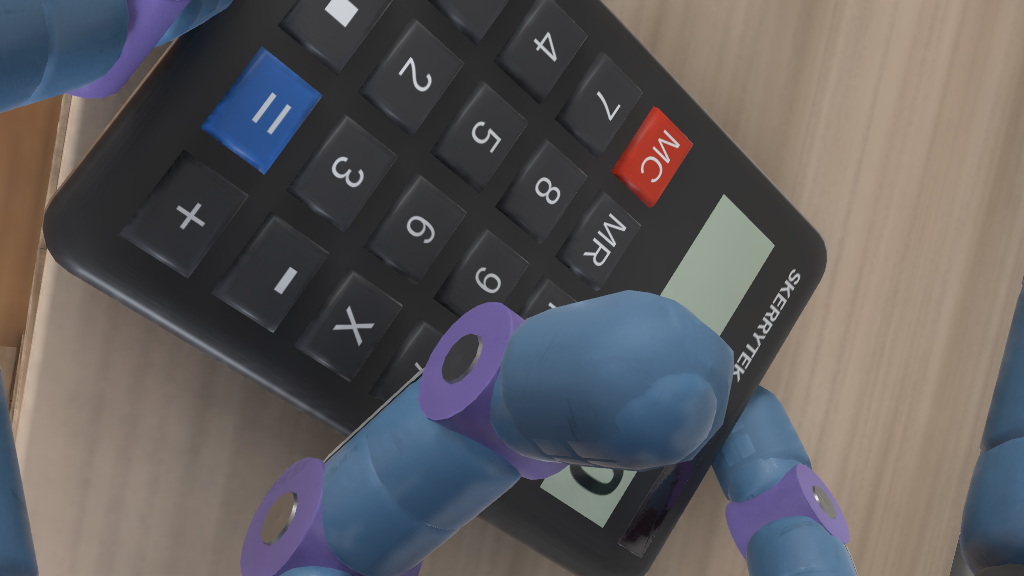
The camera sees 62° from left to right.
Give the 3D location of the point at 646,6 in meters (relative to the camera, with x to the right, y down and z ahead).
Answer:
(0.032, -0.067, 0.203)

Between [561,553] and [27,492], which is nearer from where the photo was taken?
[27,492]

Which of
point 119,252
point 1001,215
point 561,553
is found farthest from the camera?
point 1001,215

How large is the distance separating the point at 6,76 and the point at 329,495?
7.1cm

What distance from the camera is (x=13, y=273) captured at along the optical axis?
2.816 feet

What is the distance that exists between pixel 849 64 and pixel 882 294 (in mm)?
70

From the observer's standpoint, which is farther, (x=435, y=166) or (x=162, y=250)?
(x=435, y=166)

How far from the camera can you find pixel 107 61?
4.15 inches

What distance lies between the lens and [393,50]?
15.1cm

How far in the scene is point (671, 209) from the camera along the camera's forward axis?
185mm

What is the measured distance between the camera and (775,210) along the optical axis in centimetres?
19.9

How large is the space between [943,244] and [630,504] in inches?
5.78

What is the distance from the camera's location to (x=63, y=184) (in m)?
0.137

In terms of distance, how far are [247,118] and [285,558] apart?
7.0 centimetres

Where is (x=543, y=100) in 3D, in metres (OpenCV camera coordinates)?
(0.006, -0.036, 0.166)

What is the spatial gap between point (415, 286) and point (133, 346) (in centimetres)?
5.5

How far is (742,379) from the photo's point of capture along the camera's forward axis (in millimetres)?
201

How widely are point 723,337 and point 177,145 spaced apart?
123mm

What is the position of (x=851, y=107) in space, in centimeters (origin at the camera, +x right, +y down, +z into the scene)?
(9.5, -5.1, 24.0)

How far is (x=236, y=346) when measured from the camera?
147mm

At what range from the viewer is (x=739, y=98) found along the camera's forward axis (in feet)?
0.723

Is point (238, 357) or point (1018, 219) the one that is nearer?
point (238, 357)

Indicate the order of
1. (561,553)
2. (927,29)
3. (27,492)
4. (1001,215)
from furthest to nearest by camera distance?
(1001,215) > (927,29) > (561,553) > (27,492)
